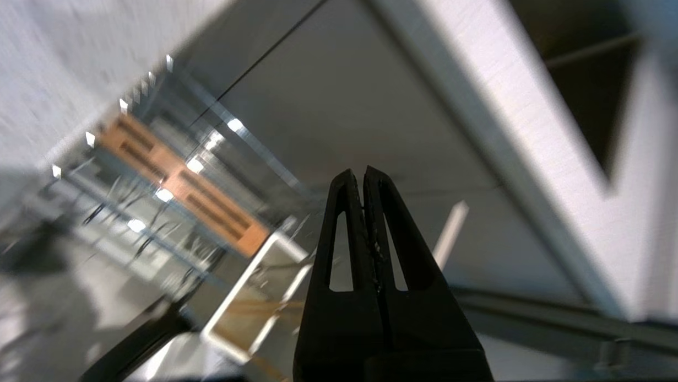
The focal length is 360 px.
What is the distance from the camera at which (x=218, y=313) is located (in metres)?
0.448

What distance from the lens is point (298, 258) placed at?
20.52 inches

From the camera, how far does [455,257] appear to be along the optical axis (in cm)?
73.4

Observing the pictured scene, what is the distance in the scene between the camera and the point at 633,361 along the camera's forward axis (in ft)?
1.860

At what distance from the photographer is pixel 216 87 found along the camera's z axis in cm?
60.1

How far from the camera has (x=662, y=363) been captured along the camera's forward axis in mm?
535

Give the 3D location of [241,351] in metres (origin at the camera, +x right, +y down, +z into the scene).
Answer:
(-0.128, 0.209, 0.461)

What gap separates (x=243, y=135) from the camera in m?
0.697

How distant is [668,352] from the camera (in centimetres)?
53.5

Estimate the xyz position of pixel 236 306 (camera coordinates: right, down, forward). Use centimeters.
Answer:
(-13.9, 15.5, 47.6)

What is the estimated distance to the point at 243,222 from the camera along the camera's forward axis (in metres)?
0.487
